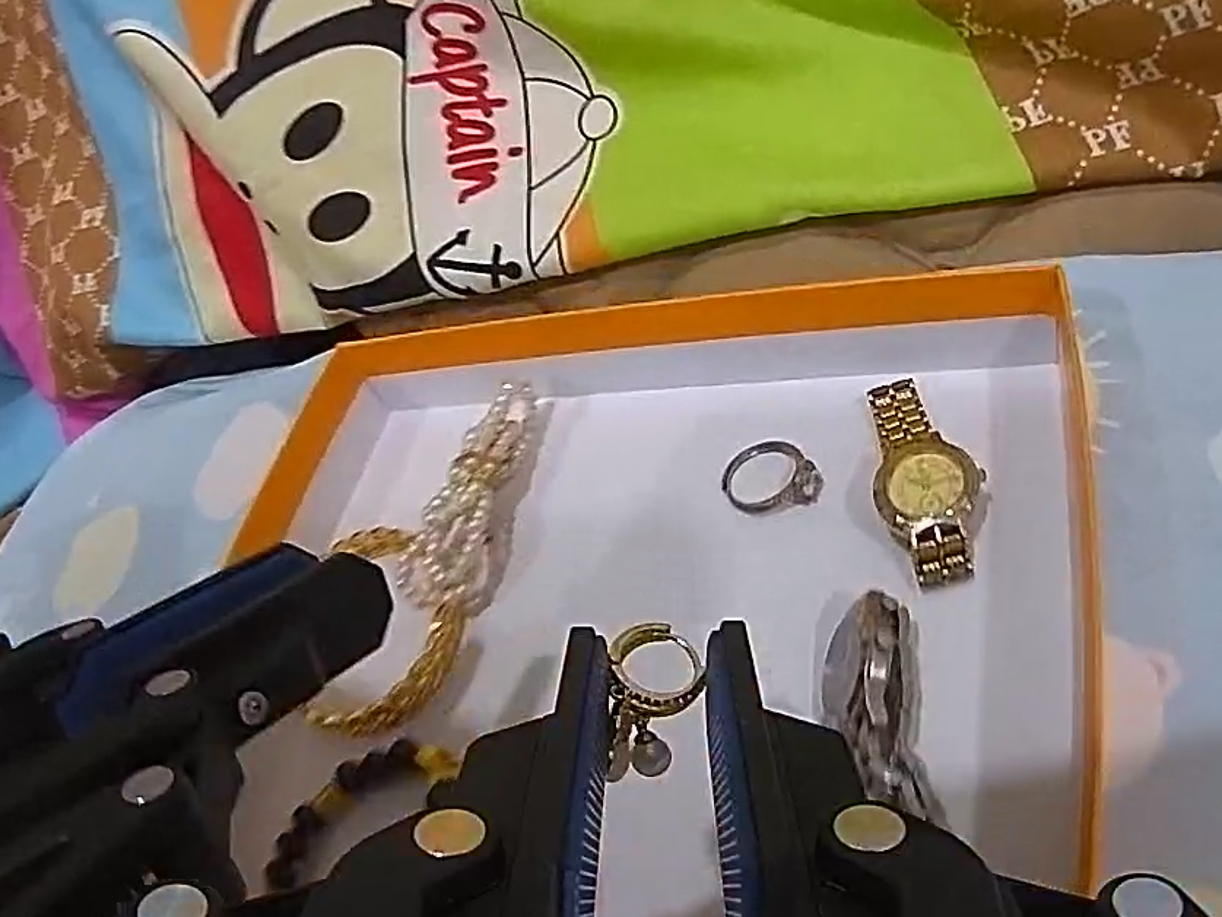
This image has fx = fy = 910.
Question: How wide is the gold watch where the fingers would close on it (metres)? Leave out the unit.
Answer: 0.023

Question: Work out which of the gold watch and the orange tray is closer to the camera.
Answer: orange tray

